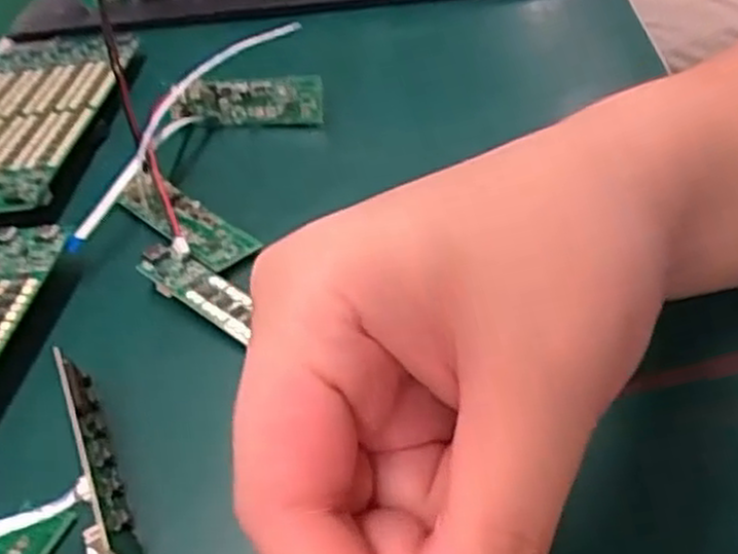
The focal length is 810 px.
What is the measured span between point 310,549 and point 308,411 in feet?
0.074

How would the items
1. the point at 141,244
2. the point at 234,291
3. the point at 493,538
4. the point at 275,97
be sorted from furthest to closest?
the point at 275,97, the point at 141,244, the point at 234,291, the point at 493,538

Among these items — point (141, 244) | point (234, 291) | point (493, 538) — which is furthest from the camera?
point (141, 244)

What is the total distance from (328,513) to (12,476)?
0.164m

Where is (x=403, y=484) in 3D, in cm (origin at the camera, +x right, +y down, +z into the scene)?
(0.7, 4.1, 15.8)

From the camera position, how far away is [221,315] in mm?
293

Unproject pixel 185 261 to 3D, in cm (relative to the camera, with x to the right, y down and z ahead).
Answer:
(-7.0, -0.6, 31.5)

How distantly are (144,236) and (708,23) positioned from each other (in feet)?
2.369

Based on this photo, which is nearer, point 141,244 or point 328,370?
point 328,370

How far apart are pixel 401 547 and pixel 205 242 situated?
20.7 centimetres

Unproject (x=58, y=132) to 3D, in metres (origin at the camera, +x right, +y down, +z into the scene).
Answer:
(-0.147, -0.069, 0.397)

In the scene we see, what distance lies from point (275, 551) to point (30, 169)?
0.951ft

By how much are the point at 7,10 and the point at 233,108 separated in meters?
1.121

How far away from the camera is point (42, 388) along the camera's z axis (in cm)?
28.1

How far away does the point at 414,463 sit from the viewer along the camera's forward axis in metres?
0.159

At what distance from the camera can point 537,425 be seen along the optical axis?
0.423 feet

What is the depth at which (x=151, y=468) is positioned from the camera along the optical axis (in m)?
0.254

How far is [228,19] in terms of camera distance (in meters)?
0.509

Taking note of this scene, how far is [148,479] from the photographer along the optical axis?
0.251 meters

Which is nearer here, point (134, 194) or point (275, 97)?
point (134, 194)

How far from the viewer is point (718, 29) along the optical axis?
0.846 meters

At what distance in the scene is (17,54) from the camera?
0.483m

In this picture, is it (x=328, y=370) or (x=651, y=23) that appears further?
(x=651, y=23)
